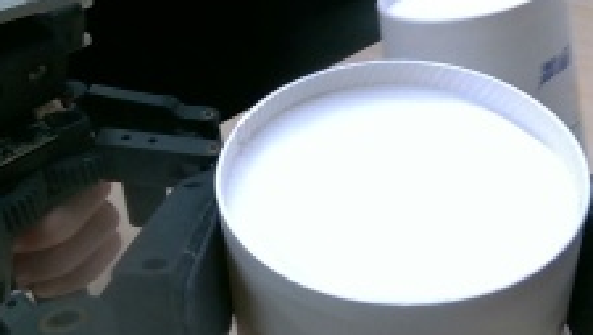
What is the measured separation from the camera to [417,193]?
8.1 cm

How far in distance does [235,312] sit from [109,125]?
0.536ft

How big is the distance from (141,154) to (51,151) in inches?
1.20

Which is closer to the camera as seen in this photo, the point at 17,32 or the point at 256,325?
the point at 256,325

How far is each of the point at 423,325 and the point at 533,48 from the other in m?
0.103

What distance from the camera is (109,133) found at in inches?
8.77

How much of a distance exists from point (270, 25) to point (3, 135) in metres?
0.712

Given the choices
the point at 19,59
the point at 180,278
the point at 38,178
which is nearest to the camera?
the point at 180,278

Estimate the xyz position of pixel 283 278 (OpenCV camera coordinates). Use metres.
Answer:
(-0.001, 0.014, 0.071)

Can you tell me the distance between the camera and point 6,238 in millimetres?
193

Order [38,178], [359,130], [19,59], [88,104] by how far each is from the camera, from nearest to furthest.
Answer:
[359,130] < [19,59] < [38,178] < [88,104]

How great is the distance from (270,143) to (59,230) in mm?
163

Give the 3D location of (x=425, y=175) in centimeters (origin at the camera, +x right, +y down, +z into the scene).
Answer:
(1.9, 0.1, 8.4)

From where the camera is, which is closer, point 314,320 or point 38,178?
point 314,320

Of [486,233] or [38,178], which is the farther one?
[38,178]

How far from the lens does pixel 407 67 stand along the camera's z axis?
3.97 inches

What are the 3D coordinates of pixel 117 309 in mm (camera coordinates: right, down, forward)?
(-21, 17, 71)

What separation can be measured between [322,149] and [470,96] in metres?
0.027

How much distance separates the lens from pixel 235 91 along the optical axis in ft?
2.985

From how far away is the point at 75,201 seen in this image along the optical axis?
0.230 meters

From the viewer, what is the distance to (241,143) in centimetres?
9.1

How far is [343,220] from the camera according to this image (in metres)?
0.079

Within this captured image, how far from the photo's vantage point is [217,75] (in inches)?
34.72
